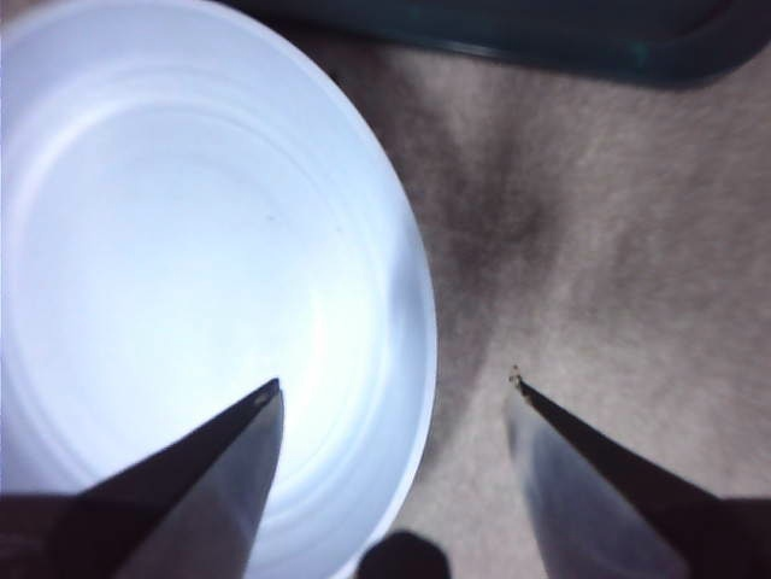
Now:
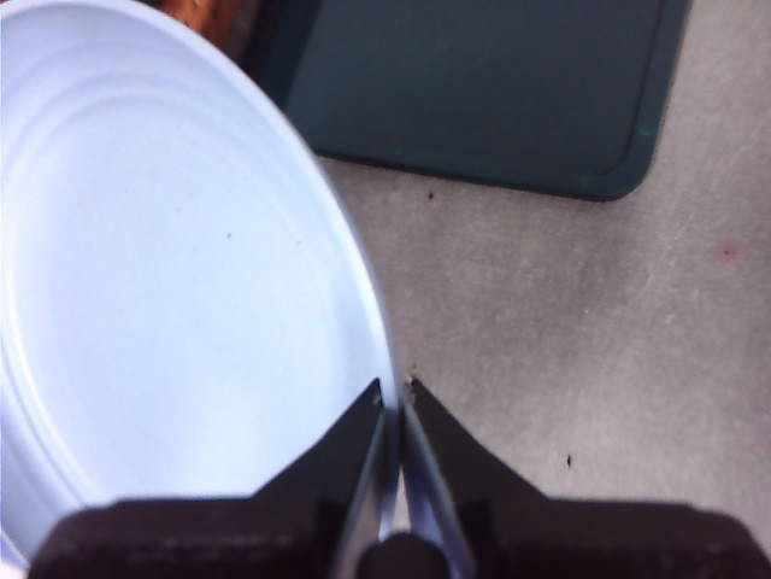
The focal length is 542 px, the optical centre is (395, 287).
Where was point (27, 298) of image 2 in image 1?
out of view
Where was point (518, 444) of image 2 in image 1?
[490, 531]
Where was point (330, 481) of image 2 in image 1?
on the gripper
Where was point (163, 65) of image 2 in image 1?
out of view
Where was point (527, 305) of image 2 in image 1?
[511, 301]
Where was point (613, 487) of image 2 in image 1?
out of view
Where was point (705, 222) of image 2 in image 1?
out of view
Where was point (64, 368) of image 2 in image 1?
out of view
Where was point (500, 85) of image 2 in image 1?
out of view
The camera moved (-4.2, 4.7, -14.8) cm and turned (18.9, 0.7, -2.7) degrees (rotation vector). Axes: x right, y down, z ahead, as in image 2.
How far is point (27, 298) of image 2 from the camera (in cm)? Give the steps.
Same point in image 1: out of view, so can't triangulate
Depth by eye ≈ 18.8 cm
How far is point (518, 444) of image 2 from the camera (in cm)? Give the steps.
Same point in image 1: (490, 531)
Lens distortion: small
With the camera's turn undone = (490, 531) rotated by (-18.9, -0.7, 2.7) degrees = (487, 800)
Disparity in y = 800 − 444 = 356 px
Pixels from centre = 800 − 287 = 513 px
Depth = (focal length × move down − pixels from centre × move ahead) ÷ disparity = (542 × 4.7 − 513 × (-14.8)) ÷ 356 = (2547.4 − (-7592.4)) ÷ 356 = 10139.8 ÷ 356 = 28.5 cm
